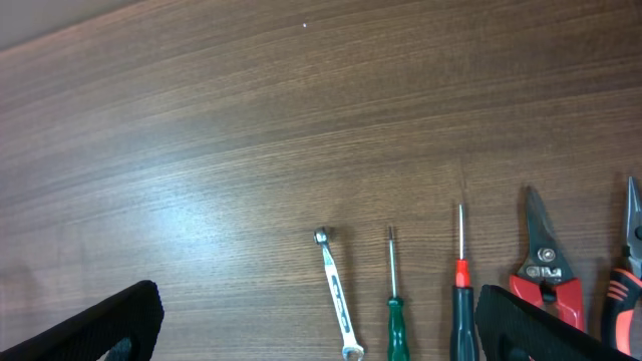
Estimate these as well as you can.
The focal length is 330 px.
- forward gap from the gripper tips along the gripper's axis to the green screwdriver at <397, 345>: 12.6 cm
- TCP lateral offset to the small wrench at <351, 346>: right: 3.0 cm
- fingertip plane to the small wrench at <351, 346>: 13.7 cm
- fingertip plane to the black-handled screwdriver at <464, 301>: 13.6 cm
